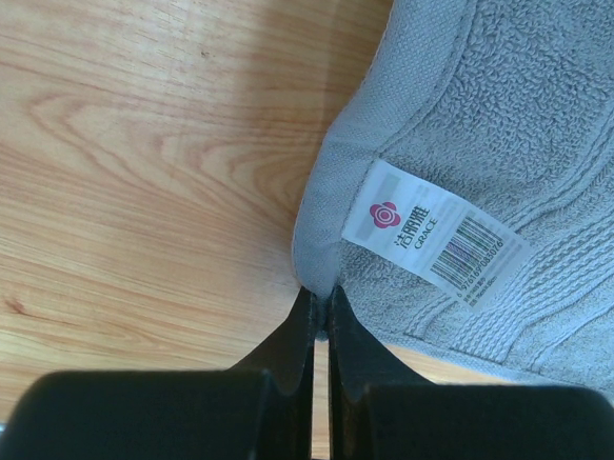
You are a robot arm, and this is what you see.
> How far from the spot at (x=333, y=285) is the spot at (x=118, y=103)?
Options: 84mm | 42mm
84mm
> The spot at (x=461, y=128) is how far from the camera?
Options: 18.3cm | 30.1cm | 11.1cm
11.1cm
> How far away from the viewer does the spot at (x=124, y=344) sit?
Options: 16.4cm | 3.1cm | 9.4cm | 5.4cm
16.4cm
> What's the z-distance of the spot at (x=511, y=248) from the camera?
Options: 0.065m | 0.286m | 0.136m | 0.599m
0.136m
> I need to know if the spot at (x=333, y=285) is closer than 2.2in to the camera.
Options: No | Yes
No
